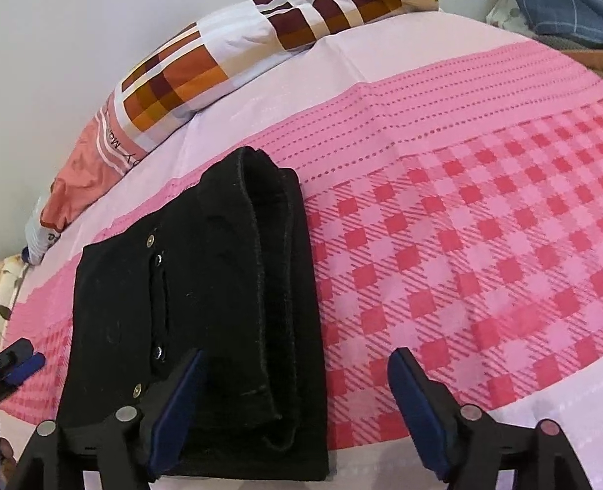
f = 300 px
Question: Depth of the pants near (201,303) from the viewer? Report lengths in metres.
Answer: 0.131

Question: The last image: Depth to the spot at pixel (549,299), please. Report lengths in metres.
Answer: 0.096

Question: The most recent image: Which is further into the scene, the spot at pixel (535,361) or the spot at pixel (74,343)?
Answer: spot at pixel (74,343)

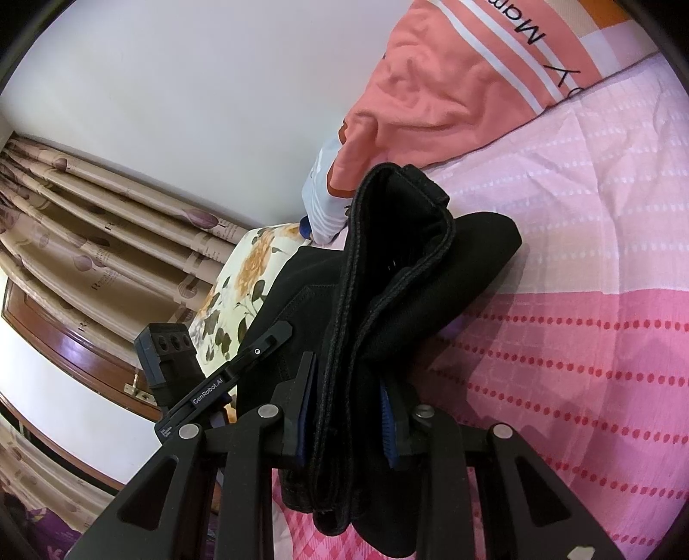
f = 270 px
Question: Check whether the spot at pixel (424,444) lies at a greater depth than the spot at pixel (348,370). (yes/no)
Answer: No.

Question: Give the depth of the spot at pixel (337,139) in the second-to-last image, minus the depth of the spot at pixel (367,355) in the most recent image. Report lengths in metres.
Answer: 0.124

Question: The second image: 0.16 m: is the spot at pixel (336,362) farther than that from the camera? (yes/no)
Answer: No.

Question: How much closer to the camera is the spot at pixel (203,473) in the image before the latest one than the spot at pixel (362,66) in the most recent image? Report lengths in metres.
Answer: 0.170

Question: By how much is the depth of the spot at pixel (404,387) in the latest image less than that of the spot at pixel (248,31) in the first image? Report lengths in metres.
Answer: 0.243

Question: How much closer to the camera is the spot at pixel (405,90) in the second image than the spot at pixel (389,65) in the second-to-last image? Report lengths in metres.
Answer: 0.059

